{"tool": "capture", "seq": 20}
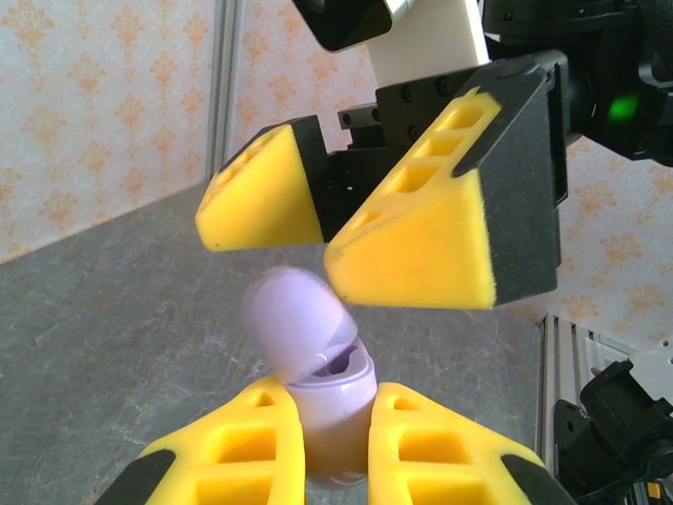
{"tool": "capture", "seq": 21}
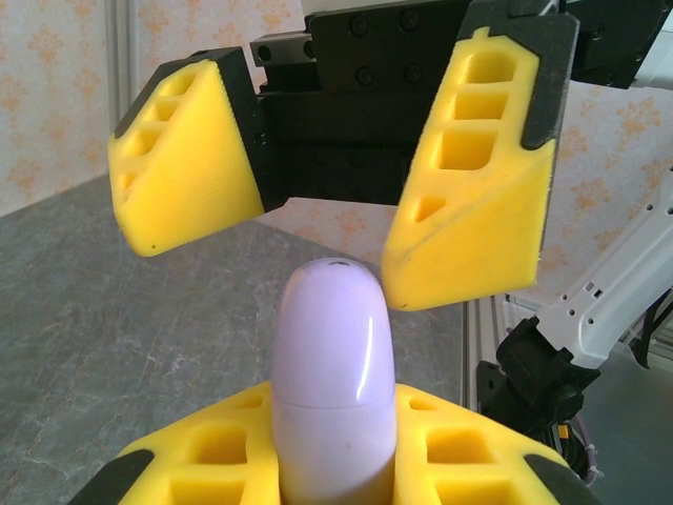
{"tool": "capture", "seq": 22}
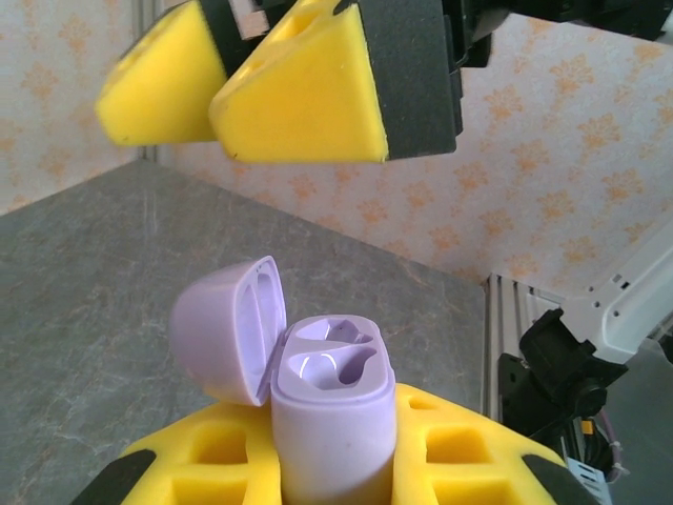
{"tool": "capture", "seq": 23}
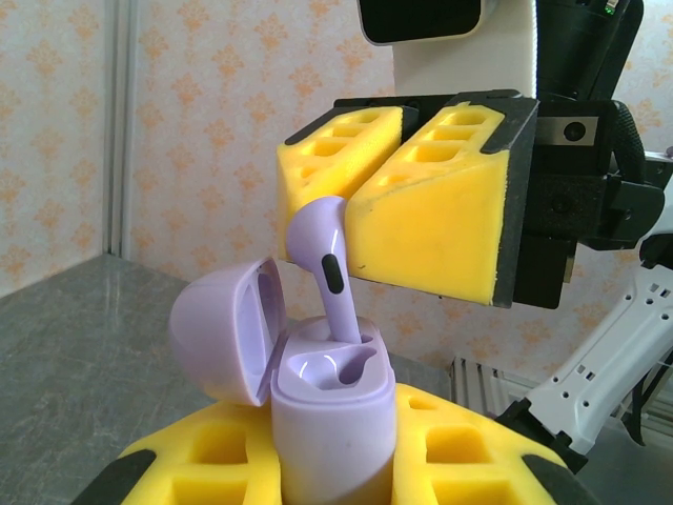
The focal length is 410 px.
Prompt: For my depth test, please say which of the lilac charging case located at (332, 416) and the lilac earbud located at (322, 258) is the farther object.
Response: lilac earbud

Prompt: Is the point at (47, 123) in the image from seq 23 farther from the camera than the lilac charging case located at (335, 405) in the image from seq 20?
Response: yes

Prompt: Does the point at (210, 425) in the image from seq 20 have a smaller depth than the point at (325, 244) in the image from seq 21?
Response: yes

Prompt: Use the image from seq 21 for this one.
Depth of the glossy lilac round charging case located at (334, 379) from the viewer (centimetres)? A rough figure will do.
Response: 6

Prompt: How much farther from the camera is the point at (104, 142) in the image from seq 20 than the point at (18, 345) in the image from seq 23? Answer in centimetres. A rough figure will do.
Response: 10

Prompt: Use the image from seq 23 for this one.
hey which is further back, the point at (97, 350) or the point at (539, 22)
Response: point at (97, 350)

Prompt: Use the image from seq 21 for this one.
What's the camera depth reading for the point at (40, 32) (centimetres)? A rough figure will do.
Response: 60

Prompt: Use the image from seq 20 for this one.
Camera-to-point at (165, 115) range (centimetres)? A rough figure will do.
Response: 74

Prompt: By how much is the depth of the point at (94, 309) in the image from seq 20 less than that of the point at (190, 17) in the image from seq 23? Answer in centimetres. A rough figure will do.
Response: 17

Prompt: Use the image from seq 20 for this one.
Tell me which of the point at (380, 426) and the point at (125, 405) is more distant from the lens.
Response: point at (125, 405)

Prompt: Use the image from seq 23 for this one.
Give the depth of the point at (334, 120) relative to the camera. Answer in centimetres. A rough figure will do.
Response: 13

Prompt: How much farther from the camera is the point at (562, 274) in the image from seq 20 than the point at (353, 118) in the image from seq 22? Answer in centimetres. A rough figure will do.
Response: 60

